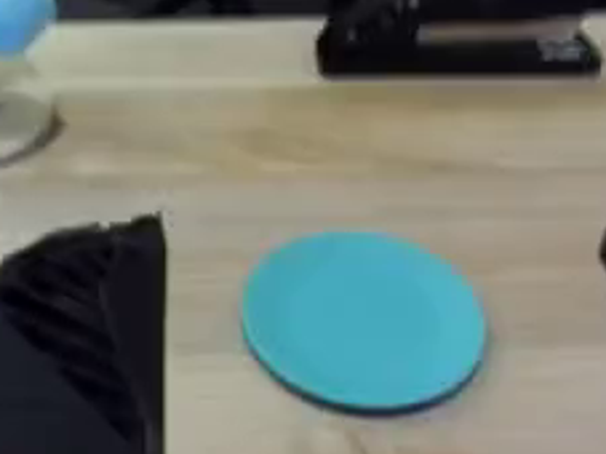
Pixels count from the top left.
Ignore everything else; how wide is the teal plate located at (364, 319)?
116 millimetres wide.
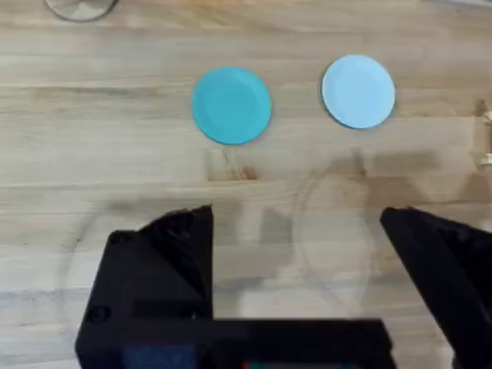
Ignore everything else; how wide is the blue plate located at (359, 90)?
116 millimetres wide.
